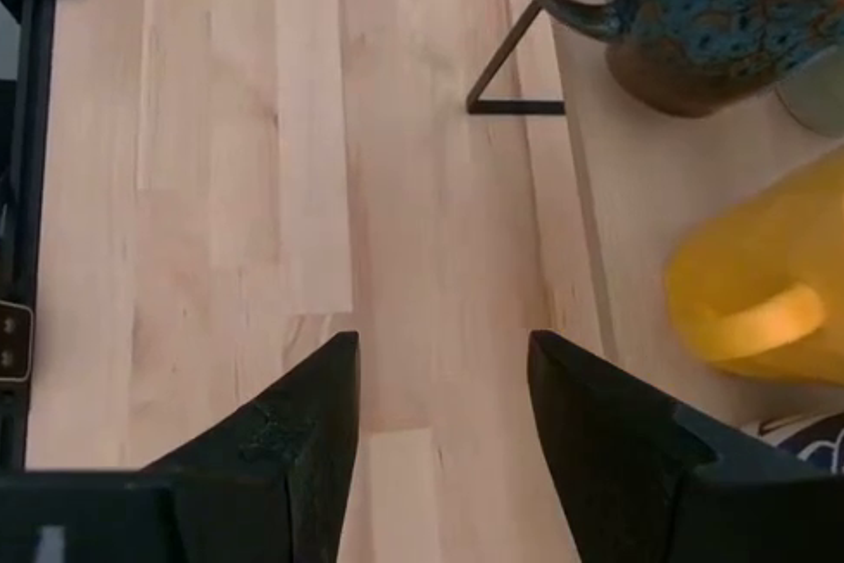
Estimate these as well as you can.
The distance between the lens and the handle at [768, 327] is 17 cm.
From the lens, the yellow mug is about 17 cm away.
